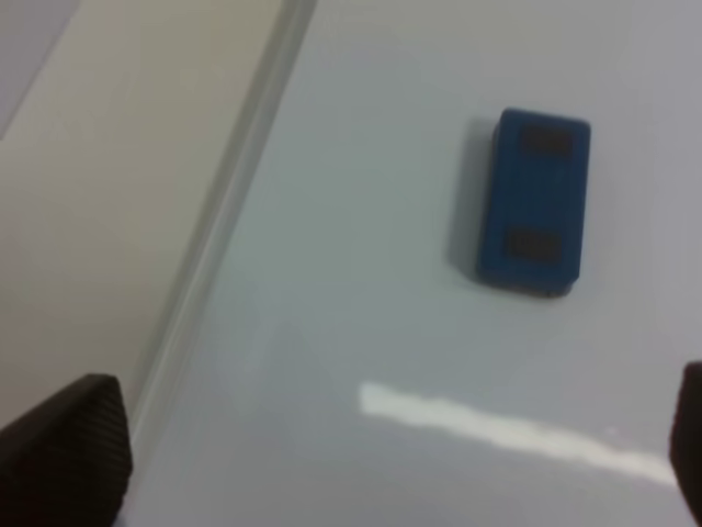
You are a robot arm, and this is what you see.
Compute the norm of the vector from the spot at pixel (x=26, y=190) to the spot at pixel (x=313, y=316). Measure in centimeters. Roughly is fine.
20 cm
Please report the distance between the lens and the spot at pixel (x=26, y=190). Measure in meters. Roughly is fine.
0.41 m
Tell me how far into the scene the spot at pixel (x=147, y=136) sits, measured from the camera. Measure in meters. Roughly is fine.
0.43 m
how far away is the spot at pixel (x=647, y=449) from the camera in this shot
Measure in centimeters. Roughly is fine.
35 cm
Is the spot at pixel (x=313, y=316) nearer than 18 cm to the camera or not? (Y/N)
N
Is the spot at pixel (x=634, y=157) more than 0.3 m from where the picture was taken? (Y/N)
Y
